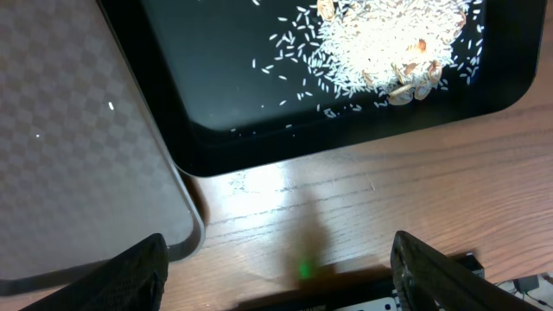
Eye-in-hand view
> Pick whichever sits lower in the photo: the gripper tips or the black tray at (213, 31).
The gripper tips are lower in the photo.
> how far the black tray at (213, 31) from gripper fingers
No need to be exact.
The gap is 18 centimetres.
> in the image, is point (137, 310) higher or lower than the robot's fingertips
Point (137, 310) is lower in the image.
